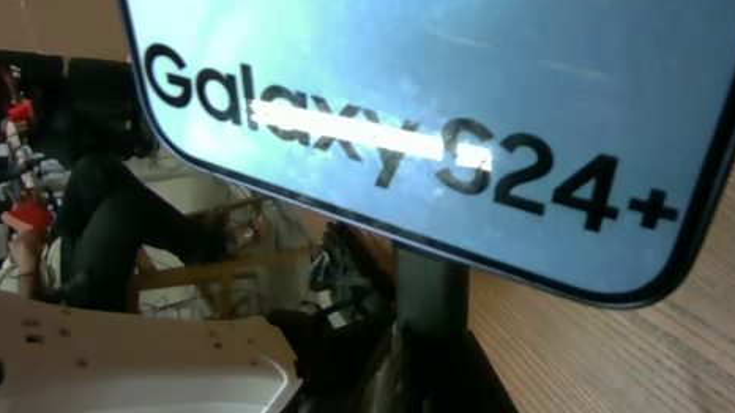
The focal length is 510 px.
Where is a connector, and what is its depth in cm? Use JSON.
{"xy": [429, 297], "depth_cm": 8.6}
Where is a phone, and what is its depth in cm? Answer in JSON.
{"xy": [450, 26], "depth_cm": 4.9}
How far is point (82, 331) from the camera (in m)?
0.27
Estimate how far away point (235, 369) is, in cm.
33.0
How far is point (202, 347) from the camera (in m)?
0.32
